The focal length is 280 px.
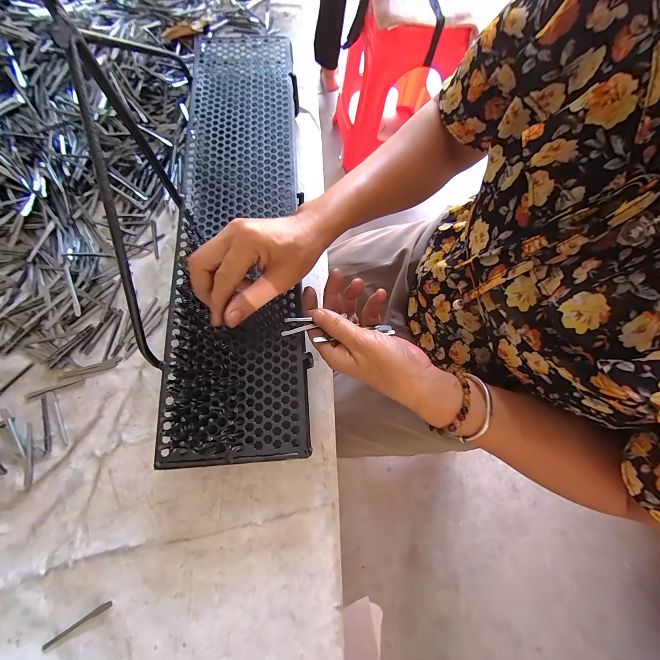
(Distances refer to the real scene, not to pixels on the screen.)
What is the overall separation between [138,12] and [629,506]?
1006 mm

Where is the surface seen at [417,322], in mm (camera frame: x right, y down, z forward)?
(125, -11, 401)

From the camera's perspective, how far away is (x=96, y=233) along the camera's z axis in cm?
39.9

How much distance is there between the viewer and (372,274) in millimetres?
446

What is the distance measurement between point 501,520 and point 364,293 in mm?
883

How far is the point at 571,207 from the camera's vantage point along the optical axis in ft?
0.667

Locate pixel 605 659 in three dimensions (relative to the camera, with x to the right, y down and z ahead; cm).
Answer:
(73.6, 88.2, 75.5)

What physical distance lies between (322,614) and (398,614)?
2.395ft

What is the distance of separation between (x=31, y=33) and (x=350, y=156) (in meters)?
0.963

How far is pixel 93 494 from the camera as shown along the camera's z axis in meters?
0.308

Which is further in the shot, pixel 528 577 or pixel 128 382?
pixel 528 577

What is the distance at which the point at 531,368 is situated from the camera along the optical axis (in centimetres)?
24.1

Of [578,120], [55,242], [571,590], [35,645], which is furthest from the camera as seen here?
[571,590]

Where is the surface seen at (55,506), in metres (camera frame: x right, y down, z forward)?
(-0.295, 0.190, 0.304)

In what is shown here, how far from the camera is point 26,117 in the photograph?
1.347ft

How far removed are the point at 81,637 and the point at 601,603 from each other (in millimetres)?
1242

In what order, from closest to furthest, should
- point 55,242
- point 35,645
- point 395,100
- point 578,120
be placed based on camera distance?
point 578,120
point 35,645
point 55,242
point 395,100

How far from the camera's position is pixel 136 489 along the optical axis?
12.24 inches

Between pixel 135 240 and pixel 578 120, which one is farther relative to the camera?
pixel 135 240

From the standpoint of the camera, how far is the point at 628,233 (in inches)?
7.06

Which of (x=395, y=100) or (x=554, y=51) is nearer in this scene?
(x=554, y=51)

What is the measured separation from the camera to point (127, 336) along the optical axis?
35.8 centimetres

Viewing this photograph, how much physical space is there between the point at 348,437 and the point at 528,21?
43.0 centimetres
